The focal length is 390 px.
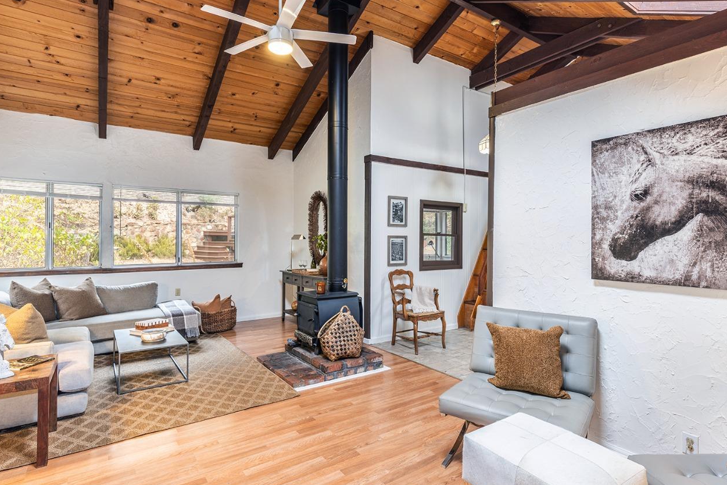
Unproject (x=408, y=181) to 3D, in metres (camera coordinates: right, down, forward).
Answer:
(0.65, -0.87, 5.50)

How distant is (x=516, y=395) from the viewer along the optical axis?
7.99 feet

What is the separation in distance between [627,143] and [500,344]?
4.85ft

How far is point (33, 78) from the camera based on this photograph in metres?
4.74

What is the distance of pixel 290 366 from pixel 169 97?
4.12 m

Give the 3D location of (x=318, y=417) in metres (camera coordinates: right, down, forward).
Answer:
(-0.35, 1.38, 3.11)

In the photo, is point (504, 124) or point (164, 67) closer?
point (504, 124)

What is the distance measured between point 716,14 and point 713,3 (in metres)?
1.32

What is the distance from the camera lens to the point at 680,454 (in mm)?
1946

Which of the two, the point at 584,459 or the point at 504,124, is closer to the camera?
the point at 584,459

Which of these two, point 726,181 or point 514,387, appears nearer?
point 726,181

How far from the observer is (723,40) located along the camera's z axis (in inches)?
77.9

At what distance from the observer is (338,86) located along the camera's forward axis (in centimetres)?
454

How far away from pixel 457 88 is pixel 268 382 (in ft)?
16.6

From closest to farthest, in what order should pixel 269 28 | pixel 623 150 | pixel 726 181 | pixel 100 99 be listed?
pixel 726 181, pixel 623 150, pixel 269 28, pixel 100 99

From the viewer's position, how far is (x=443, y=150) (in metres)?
5.88

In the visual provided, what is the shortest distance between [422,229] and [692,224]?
3687 mm

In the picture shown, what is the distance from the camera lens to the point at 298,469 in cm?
243

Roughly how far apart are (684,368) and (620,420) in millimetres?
543

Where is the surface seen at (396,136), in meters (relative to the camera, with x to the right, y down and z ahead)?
(0.46, -1.49, 5.38)

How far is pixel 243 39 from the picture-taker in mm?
4927

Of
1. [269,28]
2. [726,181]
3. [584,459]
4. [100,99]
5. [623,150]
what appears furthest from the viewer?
[100,99]

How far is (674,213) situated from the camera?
217 cm
